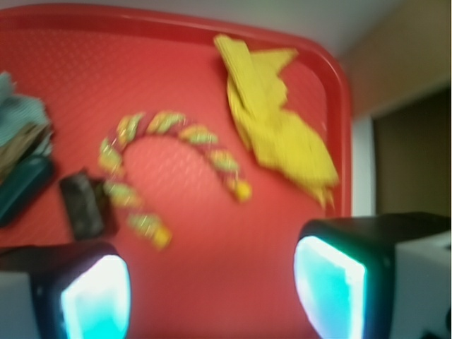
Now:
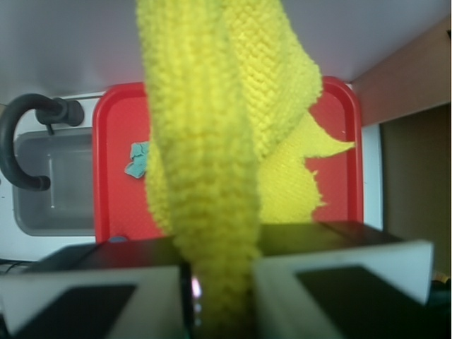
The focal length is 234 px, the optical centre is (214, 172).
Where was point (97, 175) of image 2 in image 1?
out of view
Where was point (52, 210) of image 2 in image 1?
out of view
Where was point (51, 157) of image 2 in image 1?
out of view
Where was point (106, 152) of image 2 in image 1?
out of view
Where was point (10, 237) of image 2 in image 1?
out of view
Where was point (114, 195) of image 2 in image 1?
out of view
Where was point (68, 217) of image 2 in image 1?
out of view
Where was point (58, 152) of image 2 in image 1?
out of view
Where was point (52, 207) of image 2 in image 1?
out of view
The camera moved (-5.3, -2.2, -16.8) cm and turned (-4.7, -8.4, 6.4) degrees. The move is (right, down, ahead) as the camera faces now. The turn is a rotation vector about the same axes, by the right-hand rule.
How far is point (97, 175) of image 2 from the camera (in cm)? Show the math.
Same point in image 1: out of view, so can't triangulate
Depth by eye ~ 35.4 cm
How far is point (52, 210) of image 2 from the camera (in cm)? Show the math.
Same point in image 1: out of view, so can't triangulate
Depth by eye ~ 39.0 cm
